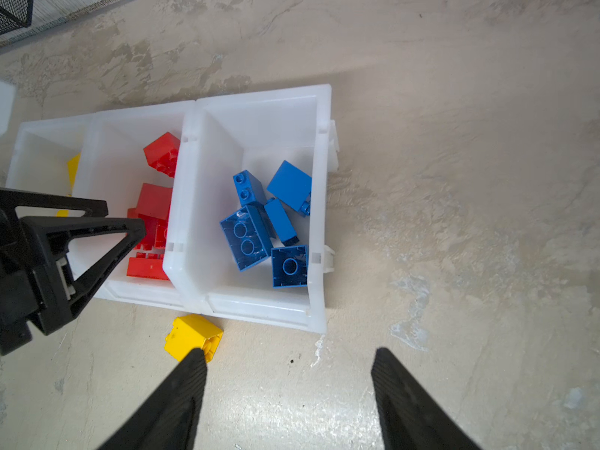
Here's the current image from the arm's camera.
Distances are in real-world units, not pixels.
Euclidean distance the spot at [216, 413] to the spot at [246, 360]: 58 mm
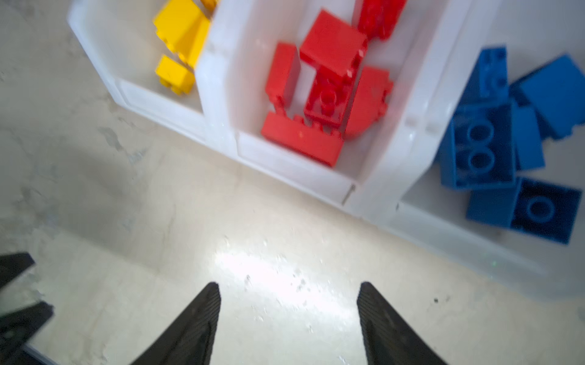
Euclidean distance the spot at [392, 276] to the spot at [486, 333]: 79 mm
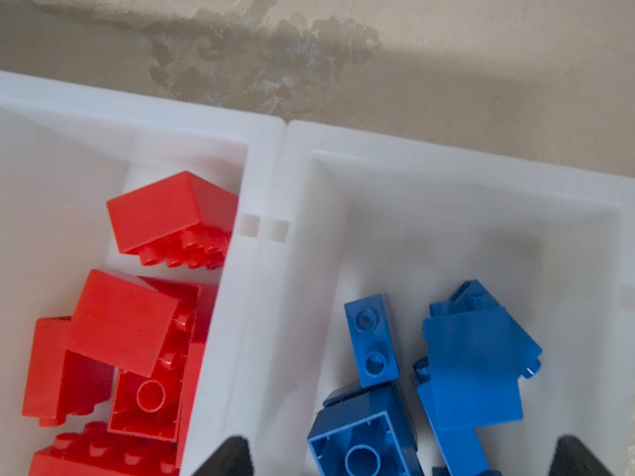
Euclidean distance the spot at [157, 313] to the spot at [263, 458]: 76 mm
